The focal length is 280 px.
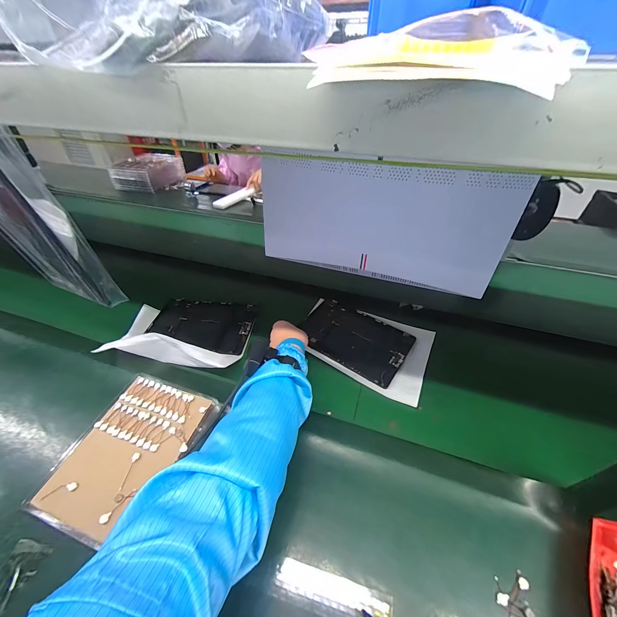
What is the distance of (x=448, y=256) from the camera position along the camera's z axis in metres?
0.543

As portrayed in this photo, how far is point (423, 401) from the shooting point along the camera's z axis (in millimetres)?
507

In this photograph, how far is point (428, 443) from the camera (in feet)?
1.464

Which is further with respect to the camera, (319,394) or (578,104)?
(319,394)

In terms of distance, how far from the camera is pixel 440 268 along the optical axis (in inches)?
22.01

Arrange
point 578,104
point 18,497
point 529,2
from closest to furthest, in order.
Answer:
point 578,104 < point 529,2 < point 18,497

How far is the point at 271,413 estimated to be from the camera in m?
0.345

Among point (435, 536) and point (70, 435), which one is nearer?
point (435, 536)

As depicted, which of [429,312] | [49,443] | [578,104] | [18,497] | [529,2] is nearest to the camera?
[578,104]

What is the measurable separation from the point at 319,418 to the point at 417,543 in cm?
20.9

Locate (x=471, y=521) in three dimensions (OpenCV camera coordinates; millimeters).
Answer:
(218, 285, 372)

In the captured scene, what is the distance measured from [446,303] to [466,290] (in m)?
0.288

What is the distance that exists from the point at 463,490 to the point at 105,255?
1.218 metres

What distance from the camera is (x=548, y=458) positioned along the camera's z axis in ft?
1.397

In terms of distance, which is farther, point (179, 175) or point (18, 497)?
point (179, 175)

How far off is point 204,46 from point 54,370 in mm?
637

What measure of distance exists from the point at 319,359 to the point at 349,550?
0.951 feet

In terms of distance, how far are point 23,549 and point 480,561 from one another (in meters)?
0.587

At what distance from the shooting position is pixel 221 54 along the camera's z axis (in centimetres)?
23.3

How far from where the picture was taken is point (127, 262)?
1.077m

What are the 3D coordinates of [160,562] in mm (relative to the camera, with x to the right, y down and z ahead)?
(-104, 178, 194)

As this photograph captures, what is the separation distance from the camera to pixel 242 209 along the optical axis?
1196 millimetres

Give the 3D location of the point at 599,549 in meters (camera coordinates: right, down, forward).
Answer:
(0.355, 0.294, 0.338)
